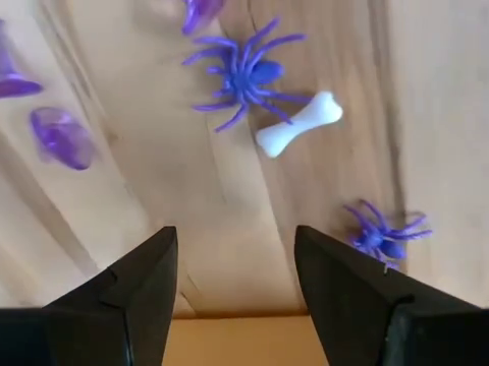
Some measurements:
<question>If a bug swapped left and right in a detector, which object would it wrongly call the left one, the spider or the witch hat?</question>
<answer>the spider</answer>
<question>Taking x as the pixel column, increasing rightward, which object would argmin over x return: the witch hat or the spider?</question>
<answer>the witch hat</answer>
